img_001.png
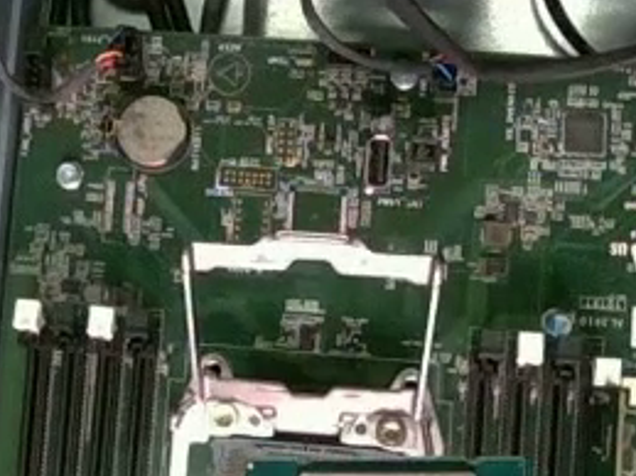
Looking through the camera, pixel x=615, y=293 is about 275 mm away.
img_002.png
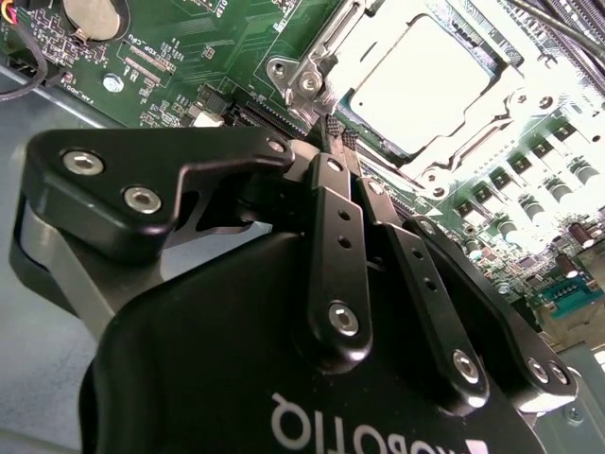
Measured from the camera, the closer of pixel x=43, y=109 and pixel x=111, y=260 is pixel x=111, y=260.
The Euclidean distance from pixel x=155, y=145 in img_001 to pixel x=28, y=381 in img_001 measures 76 mm.
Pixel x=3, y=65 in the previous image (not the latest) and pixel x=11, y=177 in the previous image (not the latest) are 41 mm apart.
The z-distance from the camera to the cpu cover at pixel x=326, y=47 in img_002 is 137 mm.
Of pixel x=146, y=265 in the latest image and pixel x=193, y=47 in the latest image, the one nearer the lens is pixel x=146, y=265 in the latest image.
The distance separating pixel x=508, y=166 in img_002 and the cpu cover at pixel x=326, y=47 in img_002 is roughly 100 mm.
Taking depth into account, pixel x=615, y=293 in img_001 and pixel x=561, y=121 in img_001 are 51 mm apart.
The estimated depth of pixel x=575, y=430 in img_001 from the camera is 269 mm.
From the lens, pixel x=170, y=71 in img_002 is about 151 mm away.
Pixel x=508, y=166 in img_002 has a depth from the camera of 171 mm.
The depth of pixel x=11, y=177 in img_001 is 281 mm.
